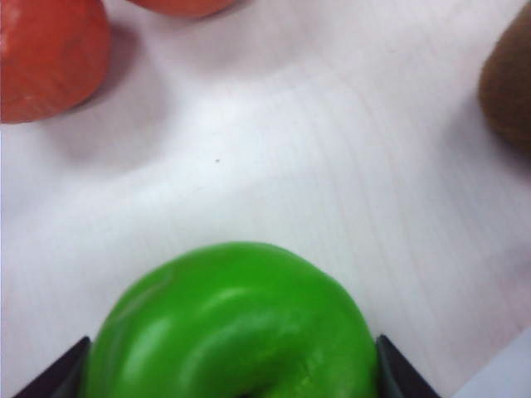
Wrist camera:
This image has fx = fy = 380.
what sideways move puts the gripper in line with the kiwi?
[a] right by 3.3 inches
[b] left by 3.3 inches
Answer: a
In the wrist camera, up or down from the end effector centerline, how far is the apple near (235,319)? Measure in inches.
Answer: up by 0.7 inches
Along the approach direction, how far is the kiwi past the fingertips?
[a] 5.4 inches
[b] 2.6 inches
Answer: b
